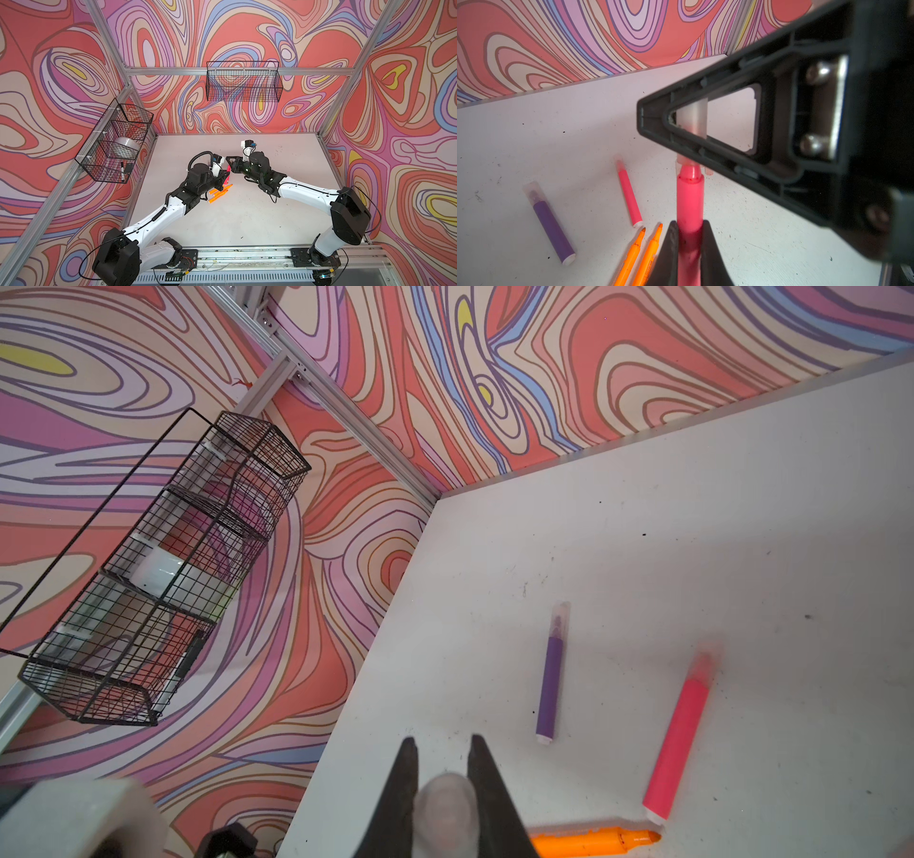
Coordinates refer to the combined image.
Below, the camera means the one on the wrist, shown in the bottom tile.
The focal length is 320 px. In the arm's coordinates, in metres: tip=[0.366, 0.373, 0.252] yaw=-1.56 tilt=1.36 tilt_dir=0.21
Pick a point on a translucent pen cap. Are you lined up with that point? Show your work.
Translucent pen cap: pixel (446, 805)
Going straight down, the gripper lands at: (668, 853)
Offset right in the image ≈ 0.017 m (measured parallel to the ground, though from here the point appears left of the landing spot)
Offset up in the image ≈ -0.017 m (measured parallel to the ground, though from here the point appears above the landing spot)
Image right, in the arm's axes = (cos(yaw), sin(yaw)) = (cos(-1.56), sin(-1.56)) = (0.011, -1.000)
Image up, in the arm's axes = (-sin(yaw), cos(yaw)) = (1.000, 0.011)
Move = offset right × image right + offset up × image up = 0.017 × (0.011, -1.000) + (-0.017) × (1.000, 0.011) = (-0.017, -0.017) m
New position = tip + move = (0.366, 0.373) + (-0.017, -0.017) = (0.349, 0.356) m
Length of the move = √((-0.017)² + (-0.017)²) = 0.024 m
Lined up (within 0.02 m)? 0.024 ≥ 0.02, so no
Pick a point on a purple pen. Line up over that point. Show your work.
Purple pen: pixel (552, 681)
Going straight down, the gripper lands at: (668, 853)
Offset right in the image ≈ -0.043 m
Offset up in the image ≈ 0.128 m
Image right, in the arm's axes = (cos(yaw), sin(yaw)) = (cos(-1.56), sin(-1.56)) = (0.011, -1.000)
Image up, in the arm's axes = (-sin(yaw), cos(yaw)) = (1.000, 0.011)
Move = offset right × image right + offset up × image up = -0.043 × (0.011, -1.000) + 0.128 × (1.000, 0.011) = (0.128, 0.044) m
New position = tip + move = (0.366, 0.373) + (0.128, 0.044) = (0.494, 0.417) m
Length of the move = √(0.128² + 0.044²) = 0.135 m
Lined up before moving (within 0.02 m)? 0.135 ≥ 0.02, so no
